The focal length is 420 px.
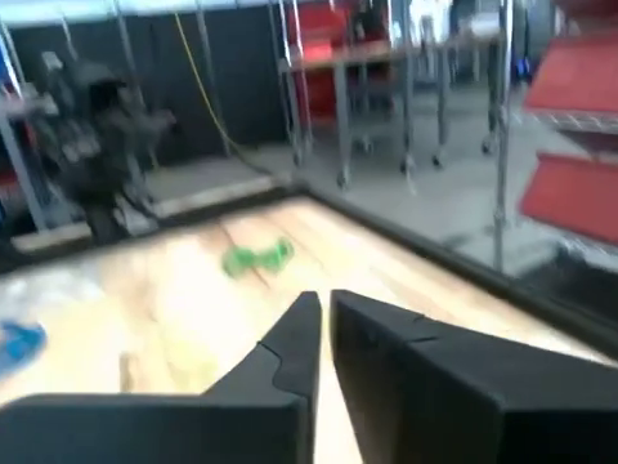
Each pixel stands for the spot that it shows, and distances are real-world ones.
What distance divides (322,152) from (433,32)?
1680 mm

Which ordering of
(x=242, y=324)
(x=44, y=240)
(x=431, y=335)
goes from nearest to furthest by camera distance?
1. (x=431, y=335)
2. (x=242, y=324)
3. (x=44, y=240)

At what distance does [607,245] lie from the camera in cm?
119.0

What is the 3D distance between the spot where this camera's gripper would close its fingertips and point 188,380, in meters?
0.294

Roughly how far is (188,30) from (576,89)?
4.177 metres

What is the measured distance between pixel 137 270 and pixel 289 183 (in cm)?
36.2

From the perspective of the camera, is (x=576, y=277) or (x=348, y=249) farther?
(x=576, y=277)

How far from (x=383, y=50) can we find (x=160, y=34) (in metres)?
2.437

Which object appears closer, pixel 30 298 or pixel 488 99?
pixel 30 298

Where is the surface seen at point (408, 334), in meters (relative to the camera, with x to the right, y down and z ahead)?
(0.017, 0.017, 0.071)

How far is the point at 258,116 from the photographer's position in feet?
16.088

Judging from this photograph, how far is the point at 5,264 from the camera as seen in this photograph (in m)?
0.629

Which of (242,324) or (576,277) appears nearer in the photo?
(242,324)

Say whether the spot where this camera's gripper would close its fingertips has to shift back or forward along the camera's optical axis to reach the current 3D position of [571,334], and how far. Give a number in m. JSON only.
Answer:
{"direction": "forward", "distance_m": 0.252}

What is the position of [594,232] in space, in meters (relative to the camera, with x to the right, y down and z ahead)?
(0.804, 0.002, 1.223)

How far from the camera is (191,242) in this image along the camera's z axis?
66.4 centimetres

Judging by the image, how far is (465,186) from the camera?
306.0 cm

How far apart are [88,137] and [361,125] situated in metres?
3.272

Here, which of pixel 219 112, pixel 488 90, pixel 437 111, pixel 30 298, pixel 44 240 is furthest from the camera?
pixel 219 112

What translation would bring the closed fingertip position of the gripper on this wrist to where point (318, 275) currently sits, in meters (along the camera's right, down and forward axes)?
(0.007, 0.034, 0.404)

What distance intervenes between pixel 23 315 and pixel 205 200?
378mm

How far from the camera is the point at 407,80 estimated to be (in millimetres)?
3432

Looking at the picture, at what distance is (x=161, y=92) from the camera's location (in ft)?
14.653

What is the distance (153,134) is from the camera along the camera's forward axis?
0.505m

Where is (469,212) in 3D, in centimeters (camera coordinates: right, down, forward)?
(97.2, -12.2, 261.1)

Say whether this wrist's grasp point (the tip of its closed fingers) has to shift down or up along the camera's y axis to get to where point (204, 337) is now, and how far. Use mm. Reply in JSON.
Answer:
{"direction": "down", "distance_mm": 88}

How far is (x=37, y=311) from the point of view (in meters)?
0.507
